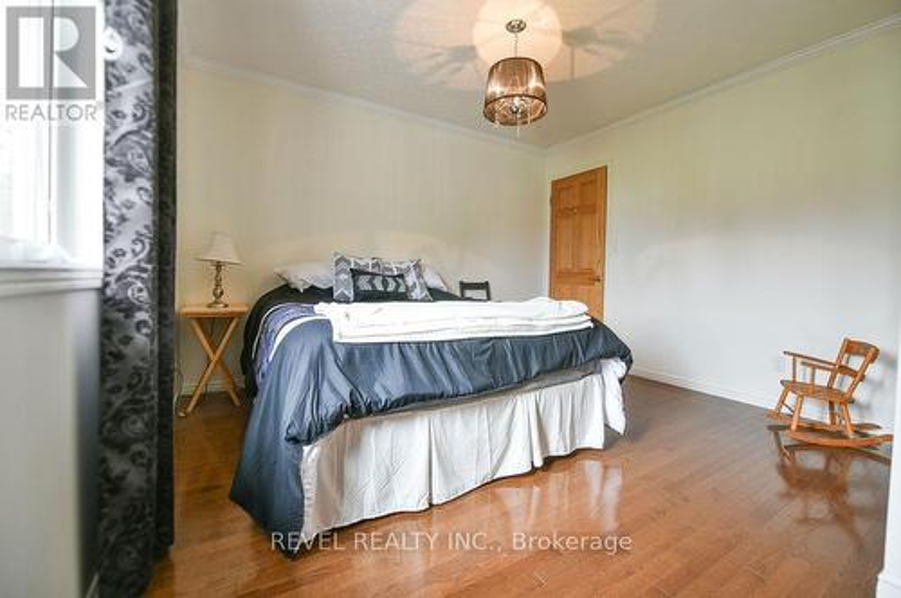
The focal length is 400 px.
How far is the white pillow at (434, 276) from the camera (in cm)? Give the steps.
Endpoints: (422, 262), (448, 290)
Actual span ≈ 34.5 cm
Span in the image = √((448 − 422)² + (290 − 262)²) = 38 px
Depth = focal length × actual span / span in the image = 400 × 34.5 / 38 = 363.2 cm
